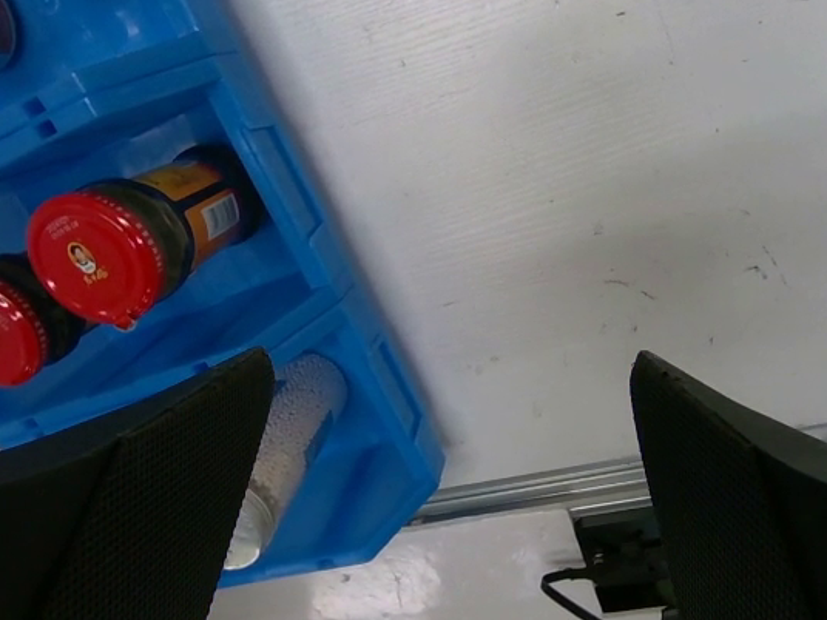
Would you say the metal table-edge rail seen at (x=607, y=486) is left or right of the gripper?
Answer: right
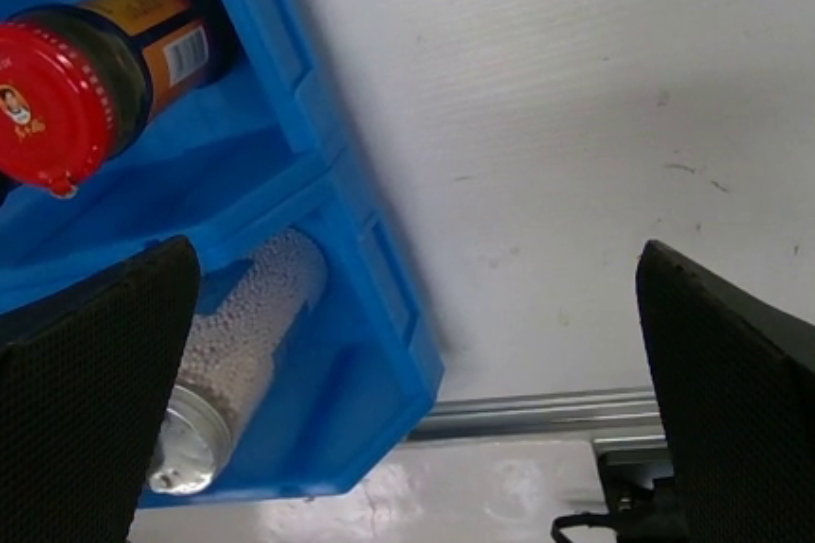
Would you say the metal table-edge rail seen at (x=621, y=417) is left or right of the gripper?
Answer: right
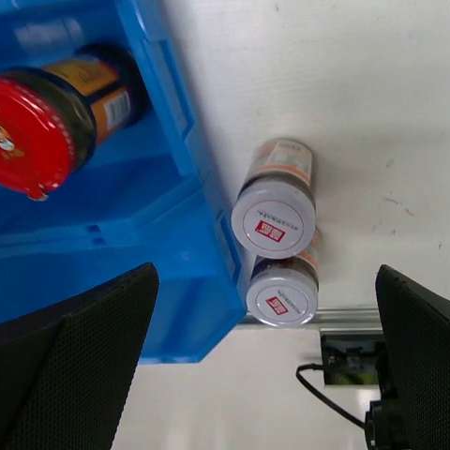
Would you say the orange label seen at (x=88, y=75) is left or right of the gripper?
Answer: left
